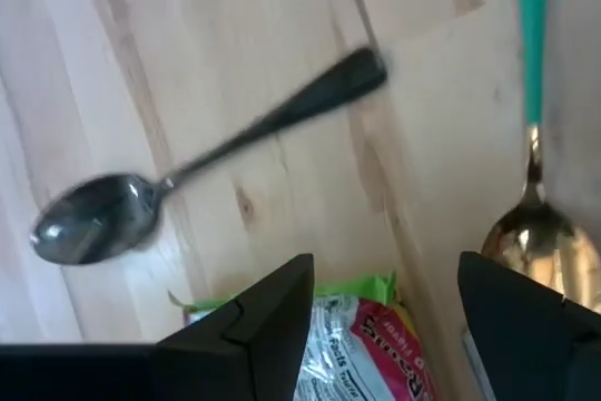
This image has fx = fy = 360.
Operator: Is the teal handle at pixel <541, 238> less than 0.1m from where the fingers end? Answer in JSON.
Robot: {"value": true}
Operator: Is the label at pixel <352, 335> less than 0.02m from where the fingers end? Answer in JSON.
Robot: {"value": false}
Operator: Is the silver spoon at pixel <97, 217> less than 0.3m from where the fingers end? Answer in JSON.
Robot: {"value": true}
